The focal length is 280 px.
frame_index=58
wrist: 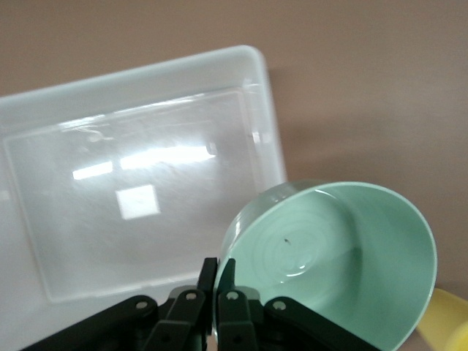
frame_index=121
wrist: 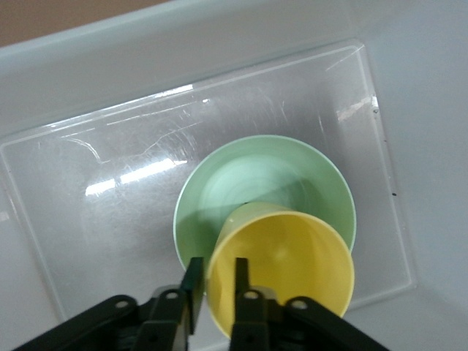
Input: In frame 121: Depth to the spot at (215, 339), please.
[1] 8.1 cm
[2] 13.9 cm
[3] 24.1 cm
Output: [3]
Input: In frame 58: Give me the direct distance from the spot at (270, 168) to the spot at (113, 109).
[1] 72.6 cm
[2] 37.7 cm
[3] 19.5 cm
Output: [3]
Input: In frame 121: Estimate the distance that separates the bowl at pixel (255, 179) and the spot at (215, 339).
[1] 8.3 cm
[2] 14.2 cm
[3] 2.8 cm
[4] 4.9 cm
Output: [2]
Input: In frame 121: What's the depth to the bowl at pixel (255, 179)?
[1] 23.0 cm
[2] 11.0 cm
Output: [1]
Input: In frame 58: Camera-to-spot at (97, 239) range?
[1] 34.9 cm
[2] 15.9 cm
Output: [1]
